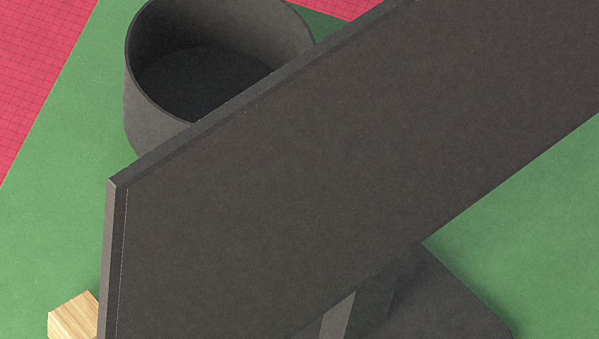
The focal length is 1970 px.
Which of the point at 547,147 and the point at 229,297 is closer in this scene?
the point at 229,297

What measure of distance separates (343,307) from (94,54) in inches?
15.17

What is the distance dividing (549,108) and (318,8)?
139.6 cm

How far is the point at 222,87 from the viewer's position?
5.940 ft

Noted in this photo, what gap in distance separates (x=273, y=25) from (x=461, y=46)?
0.475 metres

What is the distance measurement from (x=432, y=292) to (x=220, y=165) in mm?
548

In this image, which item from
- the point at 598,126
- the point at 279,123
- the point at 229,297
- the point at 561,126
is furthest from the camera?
the point at 598,126

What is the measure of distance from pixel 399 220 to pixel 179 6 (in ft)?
1.272

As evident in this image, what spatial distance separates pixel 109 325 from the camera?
1.238 meters

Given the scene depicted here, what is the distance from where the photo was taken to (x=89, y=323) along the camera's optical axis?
63.36 inches

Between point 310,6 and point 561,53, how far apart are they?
1.464 m

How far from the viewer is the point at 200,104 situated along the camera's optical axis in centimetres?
179.6

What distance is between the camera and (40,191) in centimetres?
172.7

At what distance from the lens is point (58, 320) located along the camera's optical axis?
1607 millimetres

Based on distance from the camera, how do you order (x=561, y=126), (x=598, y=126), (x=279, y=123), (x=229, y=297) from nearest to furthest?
1. (x=279, y=123)
2. (x=229, y=297)
3. (x=561, y=126)
4. (x=598, y=126)

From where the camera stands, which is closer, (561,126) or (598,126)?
(561,126)

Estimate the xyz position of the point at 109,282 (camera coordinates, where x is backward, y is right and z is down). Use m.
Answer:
(-1.194, -0.115, 0.068)

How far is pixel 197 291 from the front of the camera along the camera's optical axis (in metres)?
1.302

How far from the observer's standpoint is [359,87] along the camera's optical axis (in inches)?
49.62

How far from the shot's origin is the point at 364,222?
4.724ft

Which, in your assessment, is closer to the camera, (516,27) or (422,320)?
(516,27)

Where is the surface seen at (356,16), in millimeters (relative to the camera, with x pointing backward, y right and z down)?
(-2935, 85, -228)

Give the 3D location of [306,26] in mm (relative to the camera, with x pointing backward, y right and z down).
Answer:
(-1746, 7, -127)
